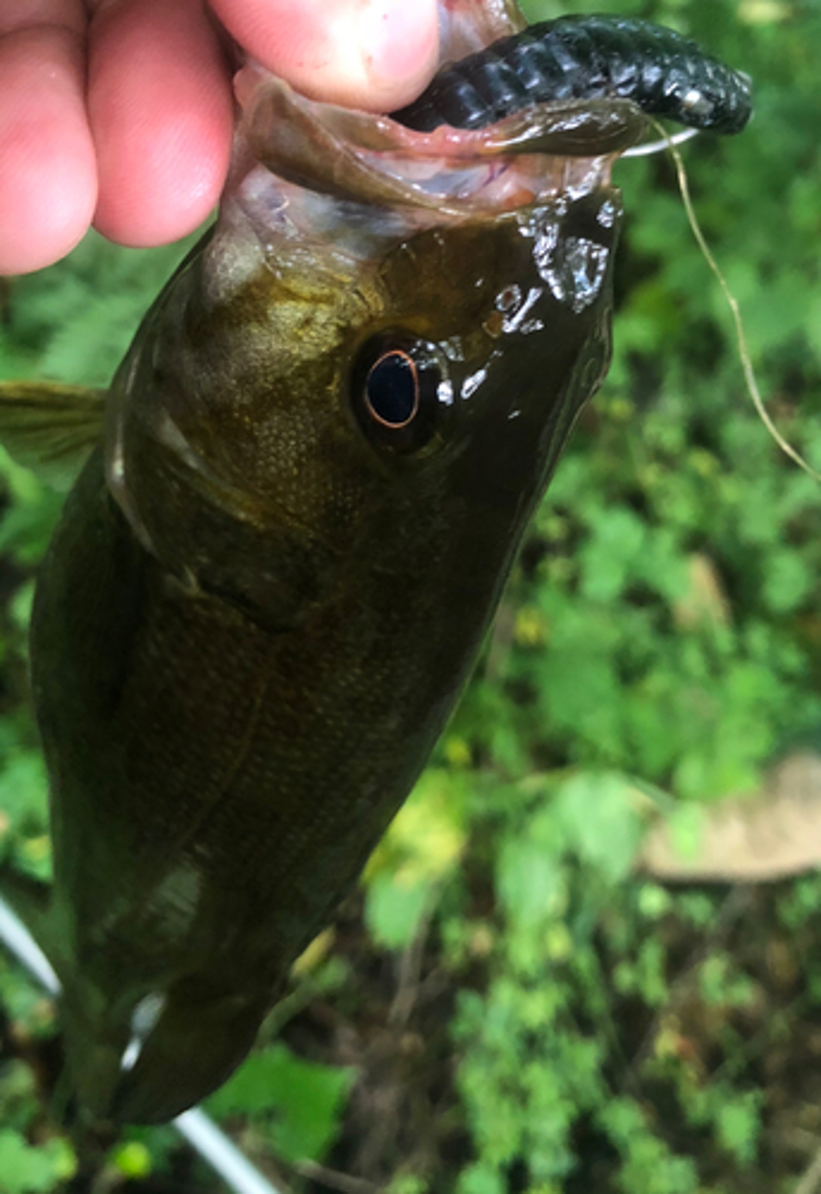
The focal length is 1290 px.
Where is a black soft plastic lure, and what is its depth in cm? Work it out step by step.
Position in the image: (585, 75)
Opposite edges: (394, 113), (743, 75)
Size in the image = sqrt((743 - 394)^2 + (113 - 75)^2) = 351 px
Physical size: about 5.0 cm
Distance = focal length * physical size / size in the image = 1290 * 5.0 / 351 = 18.4 cm
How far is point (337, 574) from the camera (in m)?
0.197
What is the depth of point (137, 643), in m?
0.226
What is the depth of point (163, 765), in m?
0.233
